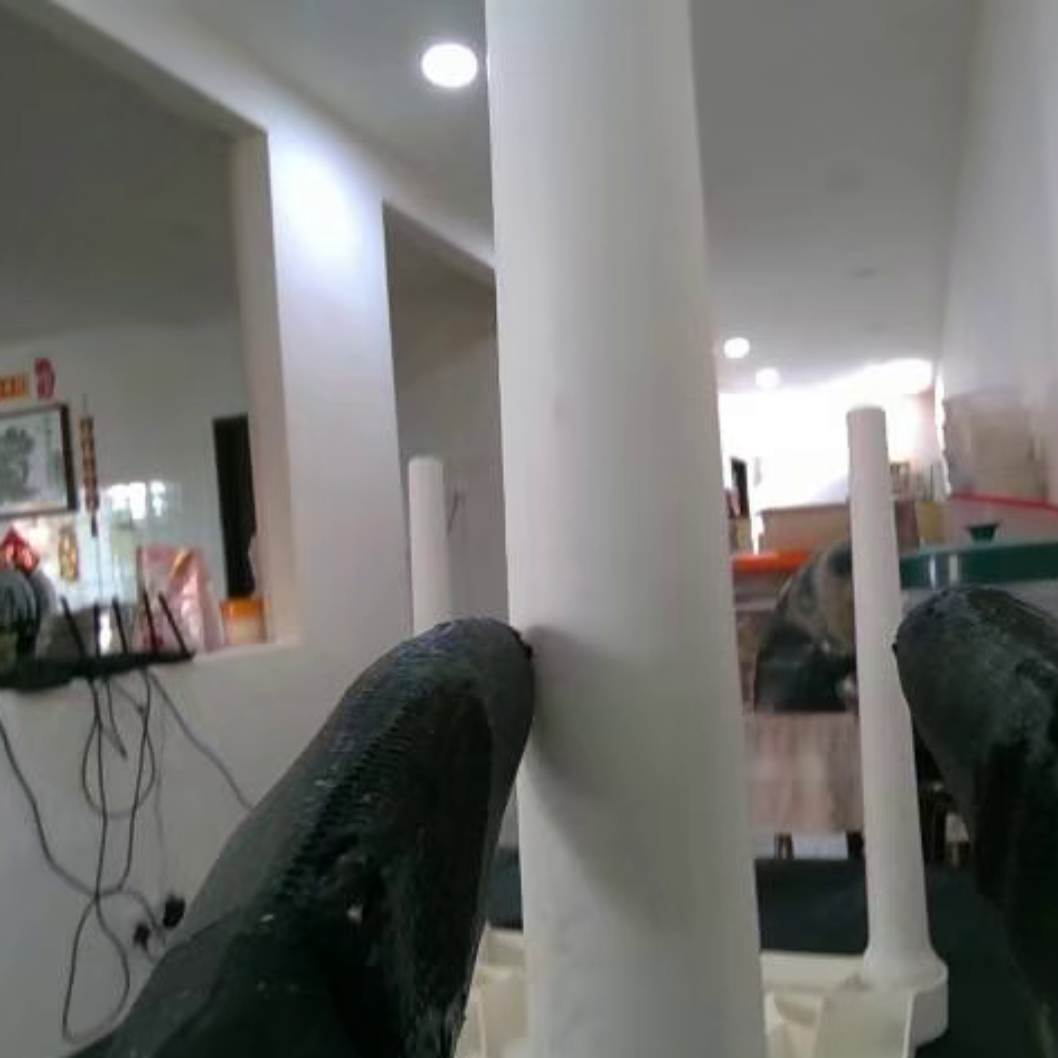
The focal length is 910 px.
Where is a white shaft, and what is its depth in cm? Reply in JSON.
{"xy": [640, 918], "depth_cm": 9.6}
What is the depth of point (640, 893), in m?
0.096
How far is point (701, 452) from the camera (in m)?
0.104
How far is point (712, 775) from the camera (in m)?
0.100
